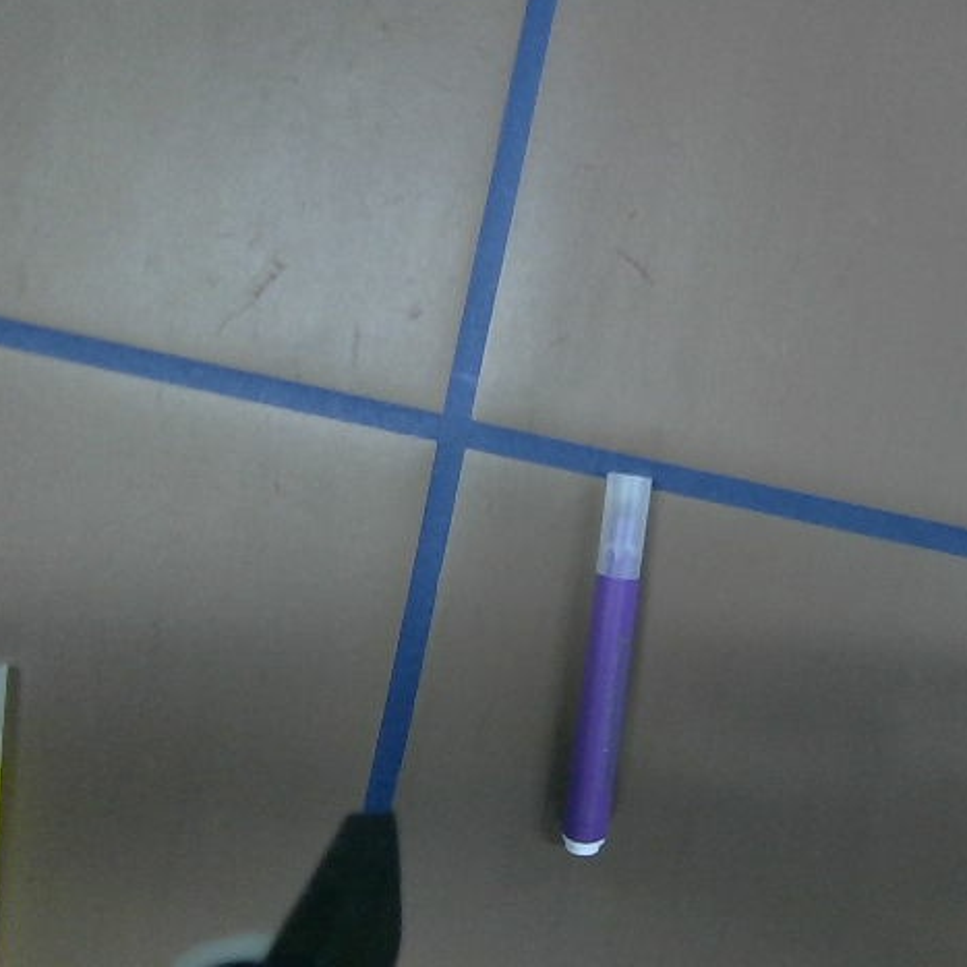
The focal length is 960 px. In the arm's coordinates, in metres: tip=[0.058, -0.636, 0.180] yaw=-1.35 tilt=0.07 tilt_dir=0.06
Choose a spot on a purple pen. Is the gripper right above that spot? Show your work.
Purple pen: at (587, 816)
Where the gripper would land: (652, 616)
Gap right in the picture ≈ -0.024 m
Gap up in the picture ≈ -0.066 m
Picture right, in the arm's axes = (cos(yaw), sin(yaw)) = (cos(-1.35), sin(-1.35)) = (0.219, -0.976)
Picture up, in the arm's axes = (-sin(yaw), cos(yaw)) = (0.976, 0.219)
Move = gap right × picture right + gap up × picture up = -0.024 × (0.219, -0.976) + (-0.066) × (0.976, 0.219) = (-0.070, 0.009) m
Goal = tip + move = (0.058, -0.636) + (-0.070, 0.009) = (-0.012, -0.627) m
Distance to move = √((-0.070)² + 0.009²) = 0.071 m
Lined up (within 0.02 m)? 0.071 ≥ 0.02, so no
